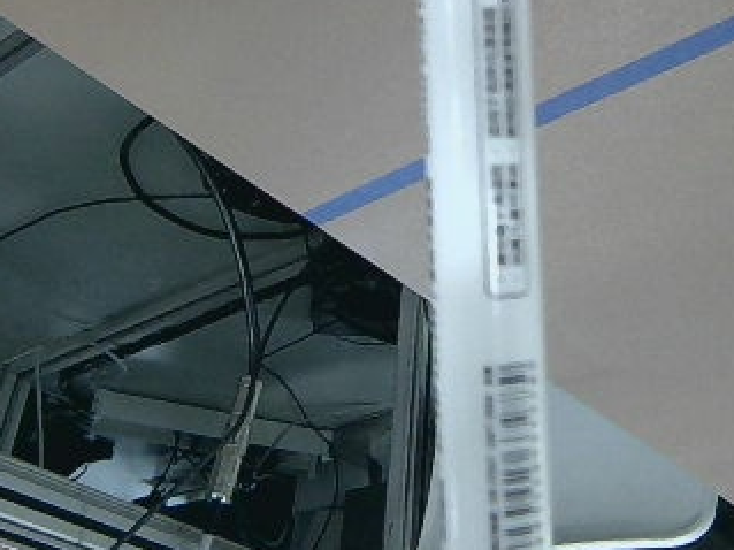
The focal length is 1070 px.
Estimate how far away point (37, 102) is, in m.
1.54
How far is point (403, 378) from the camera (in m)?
1.44
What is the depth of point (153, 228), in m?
1.80
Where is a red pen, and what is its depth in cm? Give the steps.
Location: (486, 205)
Edges: (430, 219), (536, 215)
Size in pixels = √((536 − 430)² + (219 − 215)²) = 106 px
Actual size ≈ 1.3 cm
Depth = focal length × actual size ÷ size in pixels = 1070 × 1.3 ÷ 106 = 13.1 cm
